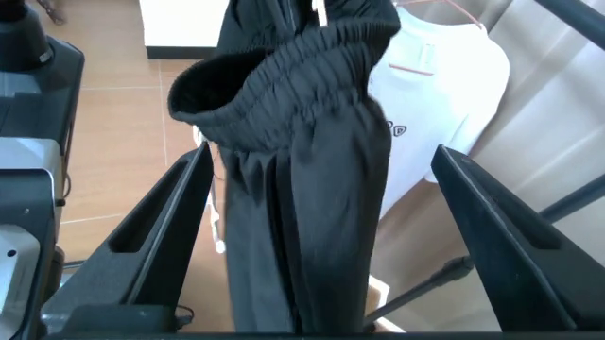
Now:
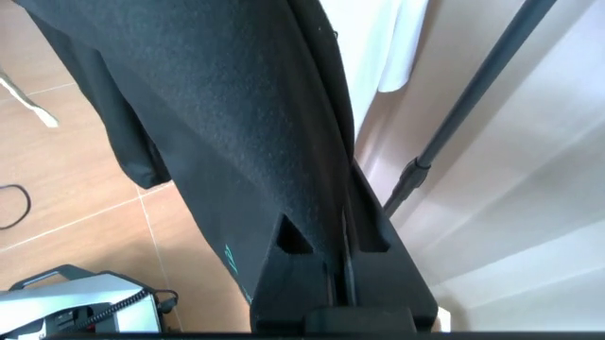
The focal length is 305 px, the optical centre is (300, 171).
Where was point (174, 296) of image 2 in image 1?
[190, 314]
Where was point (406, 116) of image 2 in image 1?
[440, 204]
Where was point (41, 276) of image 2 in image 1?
[74, 263]
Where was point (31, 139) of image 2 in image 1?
[87, 129]
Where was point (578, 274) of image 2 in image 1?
out of view
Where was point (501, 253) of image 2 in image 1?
out of view
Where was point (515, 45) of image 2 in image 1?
[573, 209]
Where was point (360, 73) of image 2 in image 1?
[414, 162]
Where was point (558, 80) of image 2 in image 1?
[586, 220]
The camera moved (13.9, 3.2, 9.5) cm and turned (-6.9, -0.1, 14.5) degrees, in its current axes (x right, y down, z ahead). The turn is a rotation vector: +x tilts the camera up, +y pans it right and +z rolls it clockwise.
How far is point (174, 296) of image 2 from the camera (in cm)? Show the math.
In image 1: (190, 314)
Lens distortion: small
Corrected for the turn = (190, 314) rotated by (6.9, 0.1, -14.5) degrees = (229, 293)
Disparity in x = 229 - 174 = 55 px
Pixels from centre = 229 - 300 = -71 px
Depth = (focal length × move right - pixels from centre × move ahead) / disparity = (305 × 13.9 - (-71) × 9.5) / 55 = (4239.5 - (-674.5)) / 55 = 4914 / 55 = 89.3 cm
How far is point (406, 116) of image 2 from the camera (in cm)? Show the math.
In image 1: (440, 204)
Lens distortion: small
Corrected for the turn = (440, 204) rotated by (6.9, 0.1, -14.5) degrees = (440, 131)
Disparity in x = 440 - 406 = 34 px
Pixels from centre = 440 - 300 = 140 px
Depth = (focal length × move right - pixels from centre × move ahead) / disparity = (305 × 13.9 - 140 × 9.5) / 34 = (4239.5 - 1330) / 34 = 2909.5 / 34 = 85.6 cm
